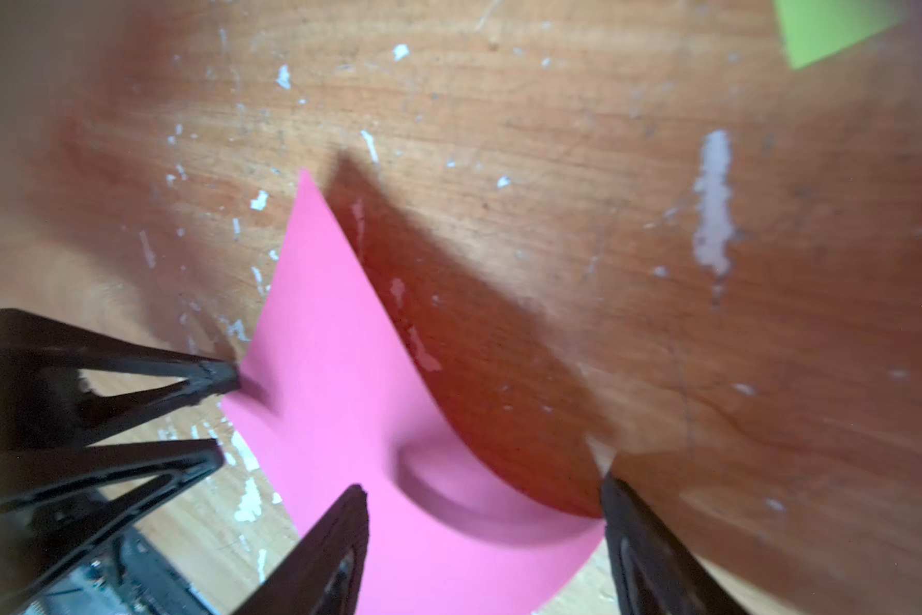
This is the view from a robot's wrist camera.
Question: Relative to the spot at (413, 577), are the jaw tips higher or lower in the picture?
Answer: higher

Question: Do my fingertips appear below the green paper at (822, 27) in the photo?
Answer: yes

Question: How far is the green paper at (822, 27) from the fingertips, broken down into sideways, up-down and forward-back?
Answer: right by 61 millimetres / up by 102 millimetres / forward by 15 millimetres

